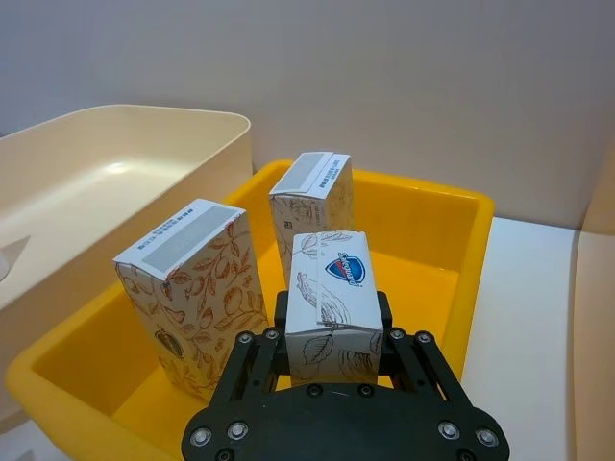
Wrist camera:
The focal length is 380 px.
Input: How far is pixel [287, 335] to pixel [40, 166]? In m, please. Reply in plain English.
Output: That's roughly 0.426 meters.
Input: Camera distance of pixel [287, 335]? In m, please. Reply in plain English.
Output: Around 0.140 meters.
Input: Of pixel [326, 291] and pixel [215, 339], which sits deeper in the scene? Reply in plain English.
Output: The more distant is pixel [215, 339].
Input: I'm wondering how far pixel [79, 377] is from pixel [215, 339]. In m, please. Reply in plain English.
Output: roughly 0.069 meters
Input: Pixel [239, 361] is how far from pixel [326, 291]? In m, please. Reply in plain English.
Output: 0.042 meters or so.
Input: Tell me the distance from the viewpoint to pixel [79, 377]. In m, please. Reply in plain English.
Output: I'd estimate 0.188 meters.
Input: From the camera, how far is pixel [239, 361]? In m, please. Reply in plain English.
Output: That's 0.139 meters.
Input: Which of pixel [507, 332] and pixel [40, 166] is at the front, depth-wise? Reply in plain English.
Output: Pixel [507, 332] is the nearer one.
